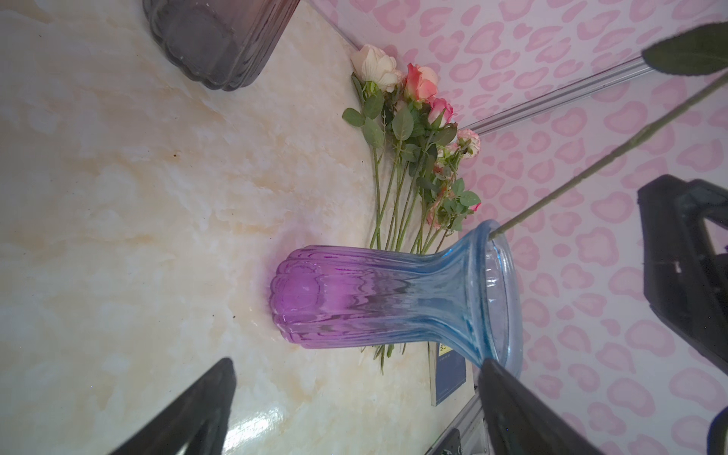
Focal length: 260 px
If the robot picked up the blue book at pixel [448, 376] and carried it over to the white rose at pixel [375, 67], would it move up or down in the image?
Answer:
up
For moving the white rose at pixel [375, 67] to the purple-blue vase at pixel [350, 297], state the direction in the image: up or down.
Answer:
down
To be at the purple-blue vase at pixel [350, 297], must the blue book at pixel [448, 376] go farther from the camera or closer to it?
Answer:
closer
relative to the camera, is the white rose at pixel [375, 67] farther or closer than the purple-blue vase at pixel [350, 297]?
Answer:
farther
